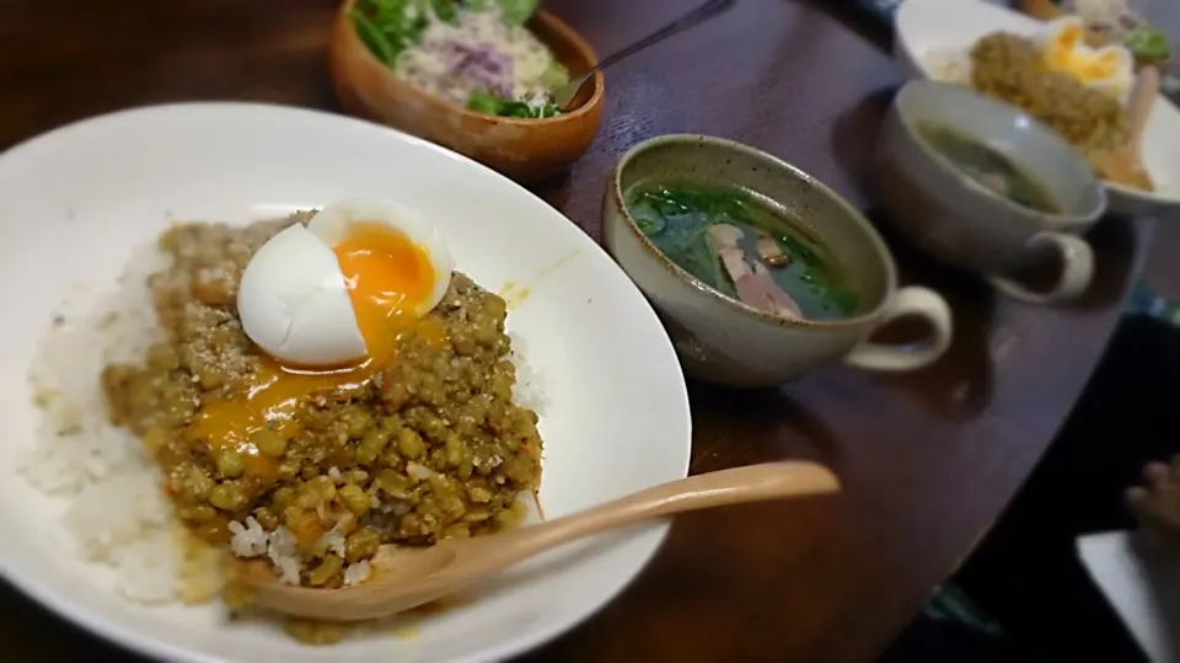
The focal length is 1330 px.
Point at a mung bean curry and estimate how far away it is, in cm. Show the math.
Position in the image: (331, 432)
Endpoints: (106, 369), (537, 480)
Span in pixels = sqrt((537 - 106)^2 + (480 - 369)^2) = 445 px
Real span ≈ 14.1 cm
Distance from the camera = focal length * real span / span in pixels = 1330 * 14.1 / 445 = 42.1 cm
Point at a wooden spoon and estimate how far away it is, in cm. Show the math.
Position in the image: (519, 545)
Endpoints: (258, 604), (829, 471)
Span in pixels = sqrt((829 - 258)^2 + (604 - 471)^2) = 586 px
Real span ≈ 17.8 cm
Distance from the camera = focal length * real span / span in pixels = 1330 * 17.8 / 586 = 40.4 cm
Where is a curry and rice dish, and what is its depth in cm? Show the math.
Position in the image: (287, 407)
Endpoints: (25, 463), (523, 363)
Span in pixels = sqrt((523 - 25)^2 + (463 - 363)^2) = 508 px
Real span ≈ 15.9 cm
Distance from the camera = focal length * real span / span in pixels = 1330 * 15.9 / 508 = 41.6 cm
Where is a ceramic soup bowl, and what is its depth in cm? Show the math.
Position in the image: (747, 327)
Endpoints: (607, 185), (932, 362)
Span in pixels = sqrt((932 - 607)^2 + (362 - 185)^2) = 370 px
Real span ≈ 13.8 cm
Distance from the camera = focal length * real span / span in pixels = 1330 * 13.8 / 370 = 49.6 cm
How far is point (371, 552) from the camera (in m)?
0.41
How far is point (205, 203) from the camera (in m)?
0.49
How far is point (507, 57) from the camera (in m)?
0.57
